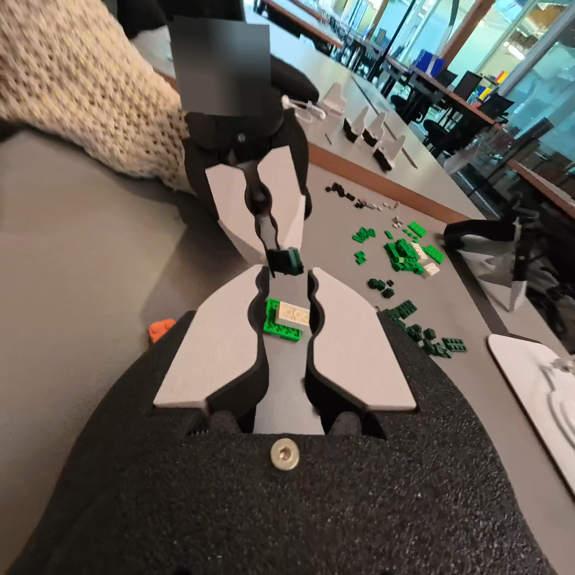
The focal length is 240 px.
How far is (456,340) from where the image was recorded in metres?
0.284

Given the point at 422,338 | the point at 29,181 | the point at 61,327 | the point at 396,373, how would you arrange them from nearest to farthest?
the point at 396,373, the point at 61,327, the point at 29,181, the point at 422,338

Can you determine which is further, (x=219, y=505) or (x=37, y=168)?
(x=37, y=168)

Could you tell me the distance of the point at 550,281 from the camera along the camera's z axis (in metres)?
2.501

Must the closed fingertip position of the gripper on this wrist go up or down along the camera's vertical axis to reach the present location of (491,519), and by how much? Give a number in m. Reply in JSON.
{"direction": "down", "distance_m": 0.052}

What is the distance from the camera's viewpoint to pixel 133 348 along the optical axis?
0.152m

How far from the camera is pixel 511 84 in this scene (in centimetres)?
390.0

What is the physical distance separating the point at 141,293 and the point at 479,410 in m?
0.325

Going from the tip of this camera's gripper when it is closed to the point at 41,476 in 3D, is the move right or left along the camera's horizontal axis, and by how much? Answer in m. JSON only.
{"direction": "left", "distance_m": 0.110}

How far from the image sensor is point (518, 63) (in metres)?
4.019

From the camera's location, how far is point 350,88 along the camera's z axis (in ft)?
2.940

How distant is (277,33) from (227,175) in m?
1.223

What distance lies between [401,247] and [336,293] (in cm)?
28.8

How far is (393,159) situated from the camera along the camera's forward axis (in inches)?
18.33

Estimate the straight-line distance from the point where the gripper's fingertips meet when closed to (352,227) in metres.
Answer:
0.243

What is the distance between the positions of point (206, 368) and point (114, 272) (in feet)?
0.491

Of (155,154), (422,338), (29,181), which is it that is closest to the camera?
(29,181)

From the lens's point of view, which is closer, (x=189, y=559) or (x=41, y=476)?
(x=189, y=559)

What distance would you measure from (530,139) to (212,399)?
4017 millimetres

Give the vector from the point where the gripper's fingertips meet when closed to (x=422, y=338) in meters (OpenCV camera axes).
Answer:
(0.147, 0.066, 0.120)

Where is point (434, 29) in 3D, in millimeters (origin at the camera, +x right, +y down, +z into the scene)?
(2591, -4542, 4247)

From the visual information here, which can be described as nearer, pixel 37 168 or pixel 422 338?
pixel 37 168

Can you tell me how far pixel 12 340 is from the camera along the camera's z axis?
13.0 cm

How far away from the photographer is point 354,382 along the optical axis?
68mm

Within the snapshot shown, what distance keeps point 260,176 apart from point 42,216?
0.537ft

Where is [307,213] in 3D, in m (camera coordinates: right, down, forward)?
(0.017, -0.064, 0.209)

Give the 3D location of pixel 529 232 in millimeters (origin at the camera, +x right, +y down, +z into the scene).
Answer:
(360, -82, 359)
